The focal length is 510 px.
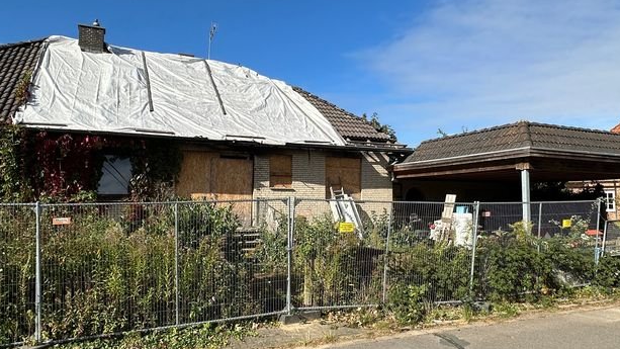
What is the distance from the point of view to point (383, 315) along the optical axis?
8.32 metres

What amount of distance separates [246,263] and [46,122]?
8.00 m

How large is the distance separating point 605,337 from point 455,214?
442 cm

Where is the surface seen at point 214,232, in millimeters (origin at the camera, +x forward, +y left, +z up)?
(7648, 1411, -857)

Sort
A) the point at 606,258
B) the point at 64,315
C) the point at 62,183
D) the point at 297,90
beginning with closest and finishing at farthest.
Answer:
the point at 64,315 < the point at 606,258 < the point at 62,183 < the point at 297,90

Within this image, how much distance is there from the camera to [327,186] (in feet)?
55.0

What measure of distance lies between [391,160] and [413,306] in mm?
10439

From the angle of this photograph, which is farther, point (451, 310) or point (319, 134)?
point (319, 134)

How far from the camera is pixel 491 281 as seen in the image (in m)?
9.10

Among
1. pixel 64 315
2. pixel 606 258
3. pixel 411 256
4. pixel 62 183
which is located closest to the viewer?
pixel 64 315

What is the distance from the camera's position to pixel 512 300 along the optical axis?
940cm

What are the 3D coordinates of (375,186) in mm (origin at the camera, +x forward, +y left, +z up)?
(17787, -2309, -424)

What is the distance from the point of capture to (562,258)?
32.4 ft

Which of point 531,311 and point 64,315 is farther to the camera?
point 531,311

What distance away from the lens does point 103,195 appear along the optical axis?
44.4 ft

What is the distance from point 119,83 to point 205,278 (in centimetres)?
1072

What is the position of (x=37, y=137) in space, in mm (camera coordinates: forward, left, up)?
(12608, 6612, 914)

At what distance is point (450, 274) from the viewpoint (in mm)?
8808

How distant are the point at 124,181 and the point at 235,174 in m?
3.09

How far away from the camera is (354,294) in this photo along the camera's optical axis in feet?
27.6

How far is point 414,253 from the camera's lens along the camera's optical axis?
28.7ft

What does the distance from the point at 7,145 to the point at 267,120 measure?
751 cm

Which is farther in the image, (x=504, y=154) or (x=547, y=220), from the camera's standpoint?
(x=504, y=154)
